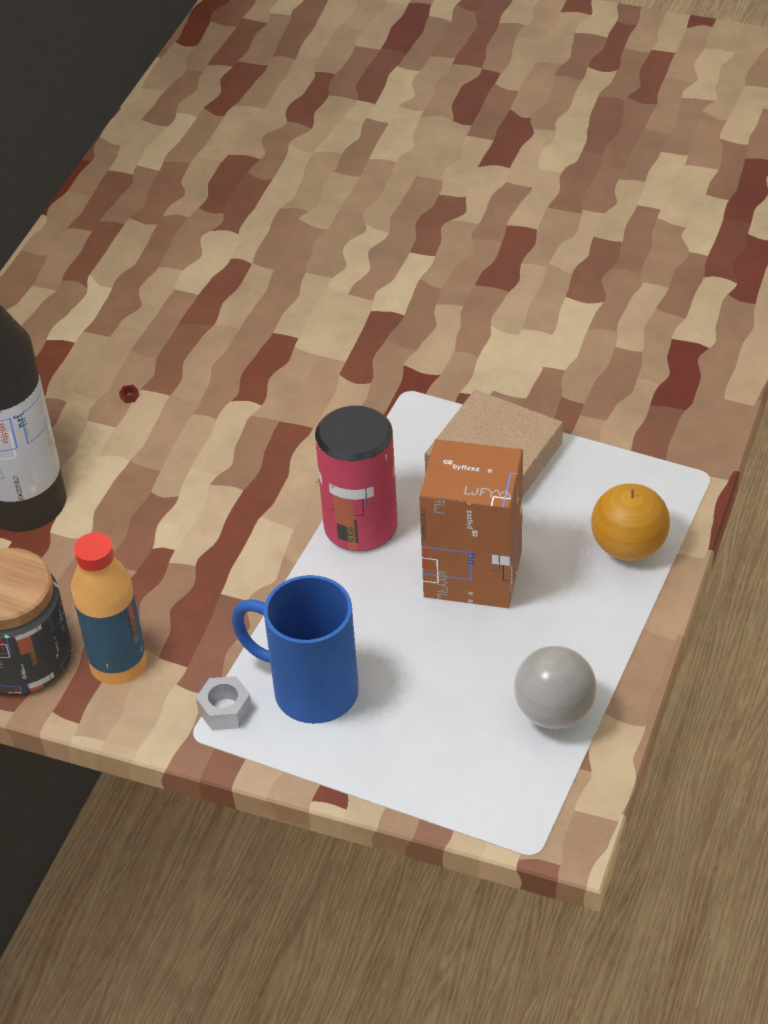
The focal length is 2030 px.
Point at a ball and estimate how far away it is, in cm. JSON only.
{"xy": [555, 687], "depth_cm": 160.0}
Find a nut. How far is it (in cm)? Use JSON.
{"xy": [221, 692], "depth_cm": 167.5}
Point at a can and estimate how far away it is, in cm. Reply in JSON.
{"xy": [357, 477], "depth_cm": 171.3}
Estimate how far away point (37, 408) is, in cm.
174.1
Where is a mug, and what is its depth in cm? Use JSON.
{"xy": [306, 666], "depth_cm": 160.5}
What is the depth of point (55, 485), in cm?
181.1
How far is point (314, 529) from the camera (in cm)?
180.8
